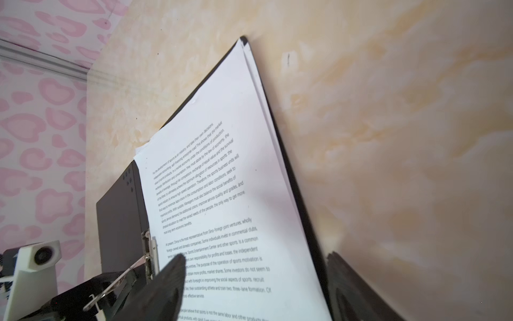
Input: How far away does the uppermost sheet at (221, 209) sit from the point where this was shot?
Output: 16.1 centimetres
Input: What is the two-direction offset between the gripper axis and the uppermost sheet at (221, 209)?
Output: Left: 2.8 centimetres and down: 2.1 centimetres
